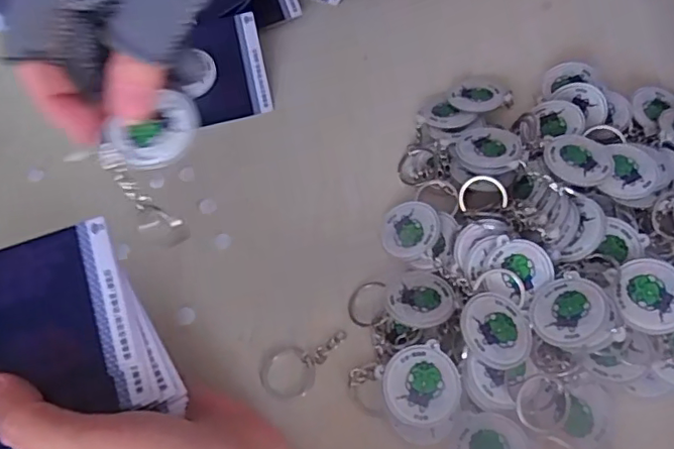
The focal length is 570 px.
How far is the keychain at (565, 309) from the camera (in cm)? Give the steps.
Edge pixels: (528, 313), (612, 313)
Real size ≈ 3.7 cm
Size in the image = 612 - 528 = 84 px
Depth = focal length · real size / size in the image = 570 · 3.7 / 84 = 25.1 cm
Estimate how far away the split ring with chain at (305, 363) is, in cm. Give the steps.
Edge pixels: (261, 362), (346, 338)
Real size ≈ 4.2 cm
Size in the image = √((346 - 261)² + (362 - 338)²) = 88 px
Depth = focal length · real size / size in the image = 570 · 4.2 / 88 = 27.2 cm
